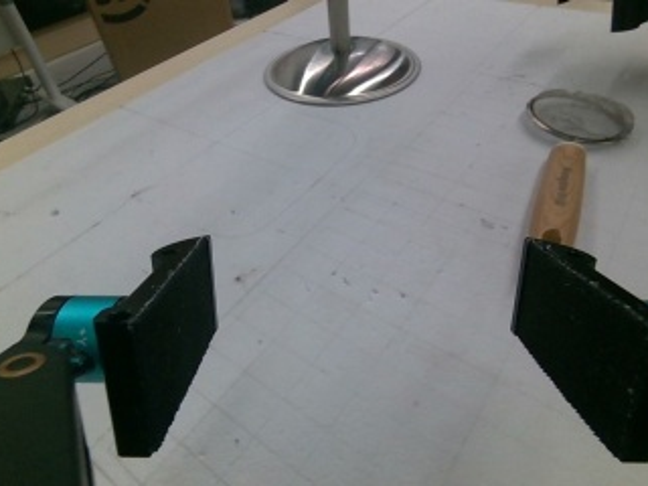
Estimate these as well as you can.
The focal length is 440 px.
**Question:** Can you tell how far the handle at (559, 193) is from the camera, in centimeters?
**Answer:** 24.3cm

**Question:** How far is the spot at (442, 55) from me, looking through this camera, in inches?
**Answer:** 16.8in

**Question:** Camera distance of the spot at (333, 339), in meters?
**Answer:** 0.213m

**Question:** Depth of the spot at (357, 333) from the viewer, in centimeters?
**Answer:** 21.4cm

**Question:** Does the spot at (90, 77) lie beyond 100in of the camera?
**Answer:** no

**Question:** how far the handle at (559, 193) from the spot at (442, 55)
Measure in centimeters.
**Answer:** 24.2cm

